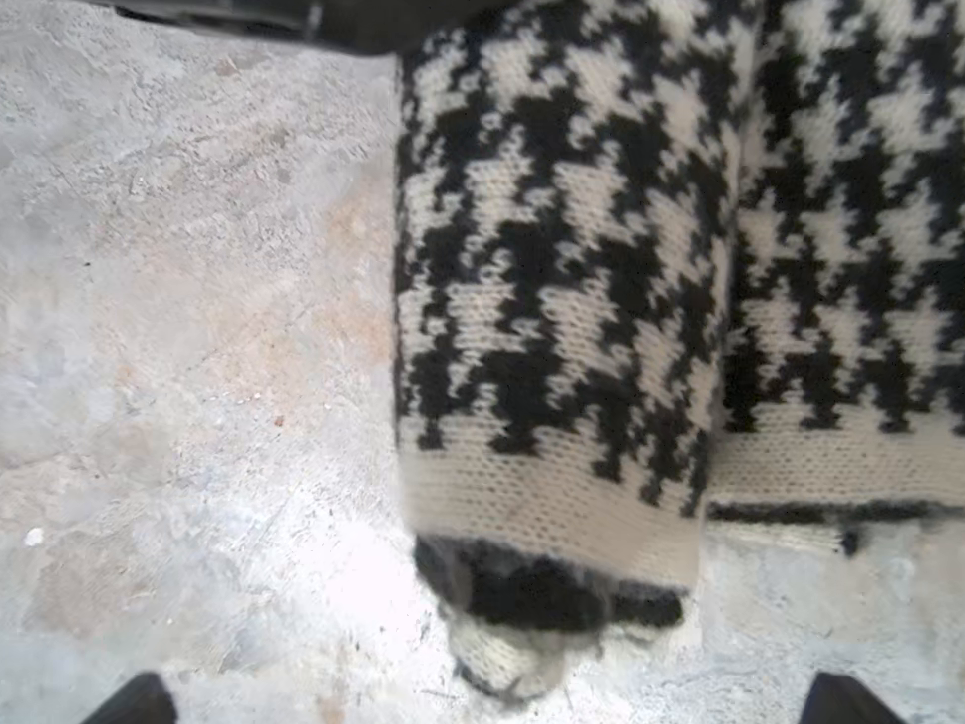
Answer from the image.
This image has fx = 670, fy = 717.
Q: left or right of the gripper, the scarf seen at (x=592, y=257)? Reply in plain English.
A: right
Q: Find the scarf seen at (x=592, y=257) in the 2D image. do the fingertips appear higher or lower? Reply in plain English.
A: The fingertips are lower in the 2D image.
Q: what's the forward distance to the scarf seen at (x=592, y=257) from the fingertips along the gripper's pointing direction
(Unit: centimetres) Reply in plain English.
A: I'd say 7 centimeters.
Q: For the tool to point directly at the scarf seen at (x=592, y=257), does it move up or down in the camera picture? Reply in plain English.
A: Camera frame says up.
